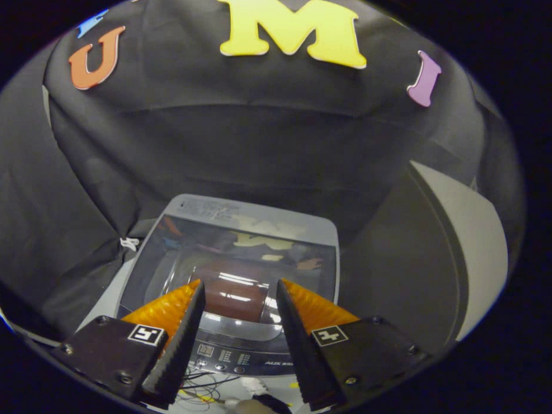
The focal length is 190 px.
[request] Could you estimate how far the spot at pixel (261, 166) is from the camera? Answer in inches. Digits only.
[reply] 24.4
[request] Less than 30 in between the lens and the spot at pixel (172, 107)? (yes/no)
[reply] Yes
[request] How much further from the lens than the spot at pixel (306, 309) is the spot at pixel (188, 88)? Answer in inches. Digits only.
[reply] 10.4
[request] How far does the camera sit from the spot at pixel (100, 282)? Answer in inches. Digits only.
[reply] 29.2
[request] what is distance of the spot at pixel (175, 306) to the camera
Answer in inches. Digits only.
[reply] 3.7
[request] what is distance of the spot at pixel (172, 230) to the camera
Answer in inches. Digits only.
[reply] 12.3
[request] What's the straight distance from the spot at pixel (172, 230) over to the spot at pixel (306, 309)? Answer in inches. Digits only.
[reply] 11.7
